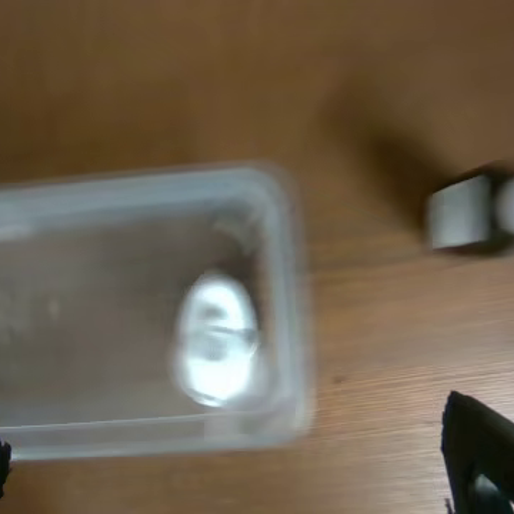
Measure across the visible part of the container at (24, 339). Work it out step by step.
Real span ≈ 19.6 cm
Edge pixels: (16, 187), (31, 458)
Span in the image = √((31 - 16)² + (458 - 187)²) = 271 px
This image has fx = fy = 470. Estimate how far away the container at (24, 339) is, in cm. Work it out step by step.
Distance from the camera = focal length × real span / span in the image = 470 × 19.6 / 271 = 34.0 cm
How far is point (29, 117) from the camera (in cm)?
33.6
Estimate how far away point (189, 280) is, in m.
0.321
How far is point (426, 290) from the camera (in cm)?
30.5
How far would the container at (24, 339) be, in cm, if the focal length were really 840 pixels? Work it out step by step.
Distance from the camera = focal length × real span / span in the image = 840 × 19.6 / 271 = 60.8 cm
